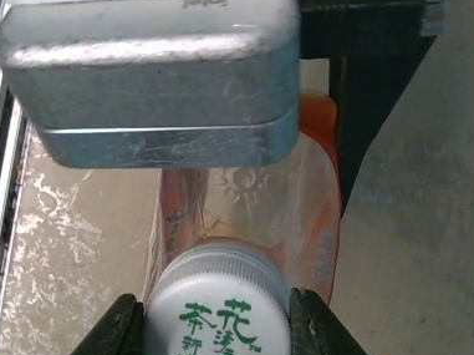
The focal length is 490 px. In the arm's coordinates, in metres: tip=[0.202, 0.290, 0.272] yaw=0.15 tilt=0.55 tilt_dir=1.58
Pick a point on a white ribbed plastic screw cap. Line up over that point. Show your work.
White ribbed plastic screw cap: pixel (218, 343)
Spot straight below the gripper: (219, 316)
Offset right in the image ≈ -0.001 m
Offset up in the image ≈ -0.004 m
Image right, in the arm's axes = (cos(yaw), sin(yaw)) = (cos(0.15), sin(0.15)) = (0.989, 0.149)
Image up, in the arm's axes = (-sin(yaw), cos(yaw)) = (-0.149, 0.989)
Move = offset right · image right + offset up · image up = -0.001 · (0.989, 0.149) + (-0.004) · (-0.149, 0.989) = (0.000, -0.004) m
Target = tip + move = (0.202, 0.290) + (0.000, -0.004) = (0.202, 0.286) m
Distance to move = √(0.000² + (-0.004)²) = 0.004 m
Lined up already (within 0.02 m)? 0.004 < 0.02, so yes
